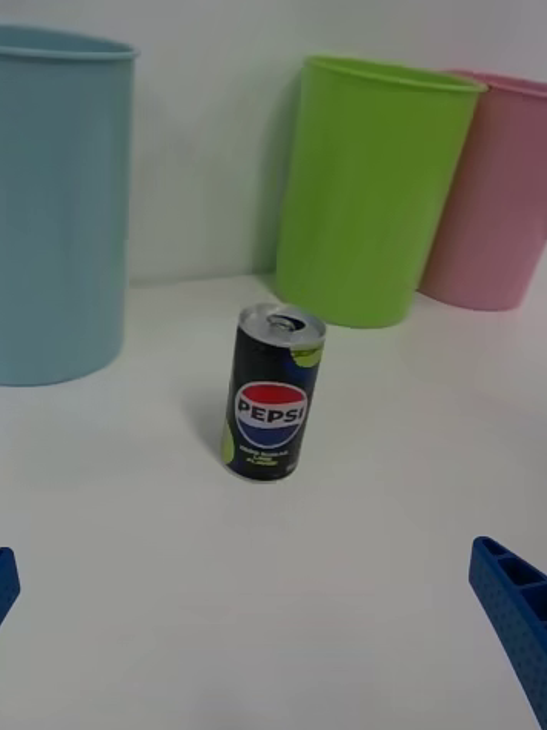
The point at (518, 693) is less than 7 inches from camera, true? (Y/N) N
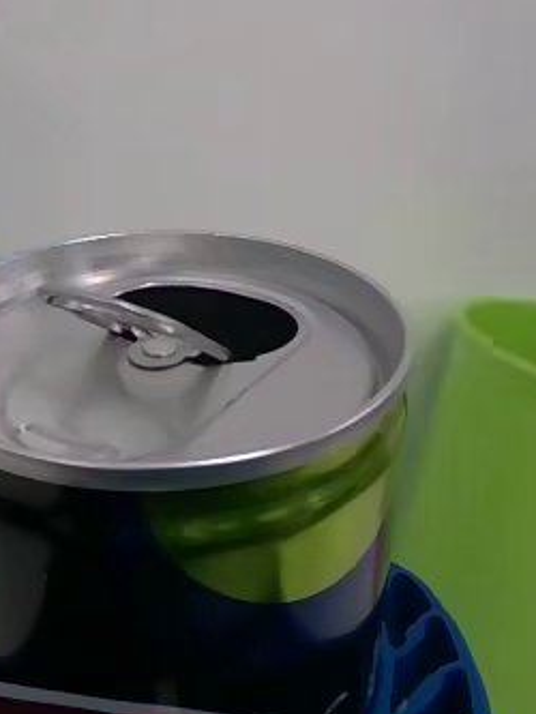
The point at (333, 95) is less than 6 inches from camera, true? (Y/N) N
